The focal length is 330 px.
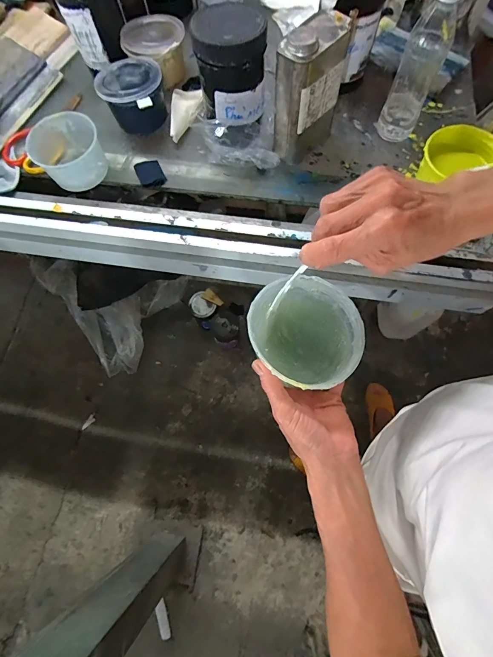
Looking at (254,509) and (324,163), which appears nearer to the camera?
(324,163)

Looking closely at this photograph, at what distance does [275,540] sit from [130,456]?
1.794ft

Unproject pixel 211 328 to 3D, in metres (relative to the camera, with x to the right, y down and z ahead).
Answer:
(-0.127, -0.001, 1.222)

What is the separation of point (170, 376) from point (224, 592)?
692 millimetres

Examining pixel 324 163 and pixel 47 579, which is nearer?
pixel 324 163

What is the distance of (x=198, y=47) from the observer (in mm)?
458

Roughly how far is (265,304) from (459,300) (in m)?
0.34

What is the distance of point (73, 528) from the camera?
1.07 m

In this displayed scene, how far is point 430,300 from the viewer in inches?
20.04

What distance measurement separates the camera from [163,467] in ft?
3.74

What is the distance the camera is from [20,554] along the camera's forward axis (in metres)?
1.02

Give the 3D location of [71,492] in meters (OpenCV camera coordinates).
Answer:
(-0.574, 0.538, 1.100)

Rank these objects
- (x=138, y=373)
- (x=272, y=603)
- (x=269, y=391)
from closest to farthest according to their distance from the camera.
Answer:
(x=269, y=391), (x=272, y=603), (x=138, y=373)

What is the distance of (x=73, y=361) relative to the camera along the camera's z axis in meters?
1.22

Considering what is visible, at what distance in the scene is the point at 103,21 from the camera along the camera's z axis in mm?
571

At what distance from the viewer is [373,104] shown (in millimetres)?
611

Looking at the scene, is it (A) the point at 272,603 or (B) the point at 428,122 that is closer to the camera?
(B) the point at 428,122

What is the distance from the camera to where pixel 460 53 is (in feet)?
2.08

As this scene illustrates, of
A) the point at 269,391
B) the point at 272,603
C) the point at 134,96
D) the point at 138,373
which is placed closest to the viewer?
the point at 269,391

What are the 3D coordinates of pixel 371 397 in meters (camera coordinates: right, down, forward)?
(0.426, 0.234, 1.139)

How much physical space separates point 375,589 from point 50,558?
1.14 meters

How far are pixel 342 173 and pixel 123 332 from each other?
91.3cm

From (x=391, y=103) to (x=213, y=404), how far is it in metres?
0.99
